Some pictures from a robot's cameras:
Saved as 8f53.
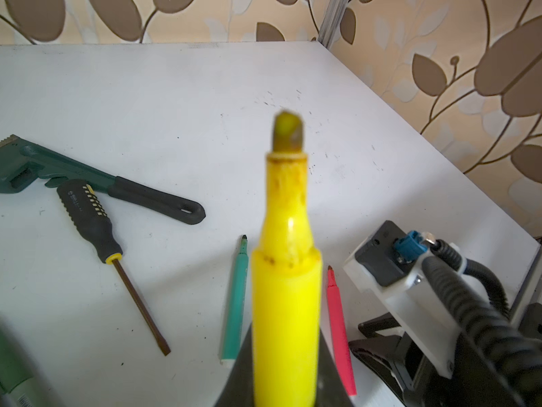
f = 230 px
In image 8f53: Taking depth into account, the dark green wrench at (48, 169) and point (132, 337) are 18.8cm apart.
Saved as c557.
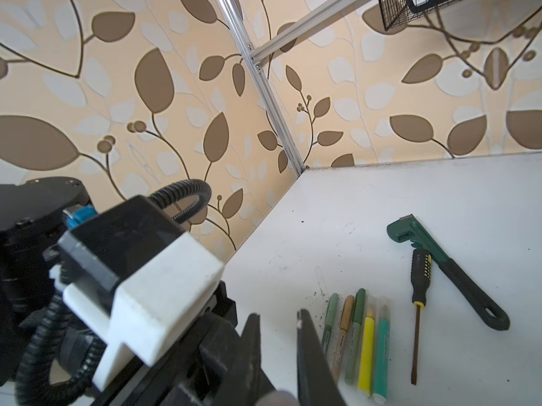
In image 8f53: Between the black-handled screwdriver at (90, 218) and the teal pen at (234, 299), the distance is 15.7cm.
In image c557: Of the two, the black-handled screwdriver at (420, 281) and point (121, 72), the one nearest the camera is the black-handled screwdriver at (420, 281).
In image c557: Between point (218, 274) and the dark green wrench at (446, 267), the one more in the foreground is point (218, 274).
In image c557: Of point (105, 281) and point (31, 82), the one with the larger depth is point (31, 82).
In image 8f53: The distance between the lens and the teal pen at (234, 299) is 22.8cm.
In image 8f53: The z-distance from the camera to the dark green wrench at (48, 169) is 25.4cm.
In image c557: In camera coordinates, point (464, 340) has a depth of 29.3cm.
